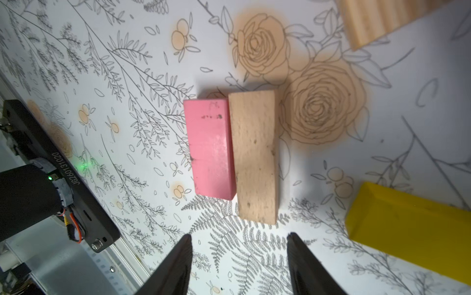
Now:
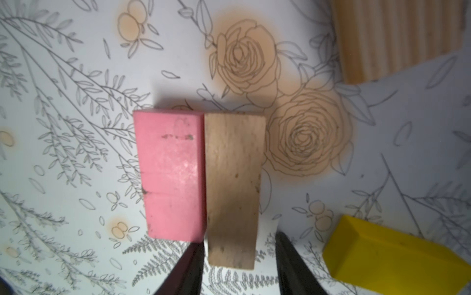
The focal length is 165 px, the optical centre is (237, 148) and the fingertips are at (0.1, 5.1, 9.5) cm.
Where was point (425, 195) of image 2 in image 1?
[466, 160]
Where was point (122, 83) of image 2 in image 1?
[175, 81]
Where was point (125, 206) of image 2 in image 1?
[181, 172]
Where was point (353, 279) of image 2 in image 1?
[372, 243]
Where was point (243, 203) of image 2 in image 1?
[262, 165]
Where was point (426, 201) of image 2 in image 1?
[468, 167]
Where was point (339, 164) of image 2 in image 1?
[355, 130]
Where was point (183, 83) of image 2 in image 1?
[215, 74]
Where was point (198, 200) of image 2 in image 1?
[228, 164]
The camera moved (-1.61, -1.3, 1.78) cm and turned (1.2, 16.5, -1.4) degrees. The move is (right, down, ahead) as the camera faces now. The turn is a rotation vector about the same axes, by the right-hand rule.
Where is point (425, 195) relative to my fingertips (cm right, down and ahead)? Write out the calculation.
Match in image 1: (466, 160)
Lens distortion: small
With the camera's turn undone = (466, 160) rotated by (-1.2, -16.5, 1.4) degrees = (365, 164)
Disparity in x = 365 - 425 = -60 px
Pixels from centre = 365 - 237 = 128 px
Depth = (focal length * move right - pixels from centre * move ahead) / disparity = (165 * (-1.61) - 128 * 1.78) / (-60) = (-265.65 - 227.84) / (-60) = -493.49 / (-60) = 8.2 cm
Right of the camera = (x - centre x) * depth / focal length = (425 - 237) * 8.2 / 165 = 9.3 cm
Down from the camera = (y - centre y) * depth / focal length = (195 - 148) * 8.2 / 165 = 2.3 cm
Offset = (right, down, depth) - fingertips = (9.3, 2.3, 8.2) - (0.1, 5.1, 9.5) = (9.2, -2.8, -1.3) cm
Is that point where the fingertips would close? no
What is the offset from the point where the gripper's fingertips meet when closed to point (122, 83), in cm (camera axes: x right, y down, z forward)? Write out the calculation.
Match in image 1: (175, 81)
Lens distortion: small, but non-square pixels can throw off triangulation
Depth: about 8.1 cm
Right of the camera: about -5.7 cm
Down from the camera: about -3.0 cm
Offset = (right, down, depth) - fingertips = (-5.7, -3.0, 8.1) - (0.1, 5.1, 9.5) = (-5.8, -8.1, -1.4) cm
Is that point where the fingertips would close? no
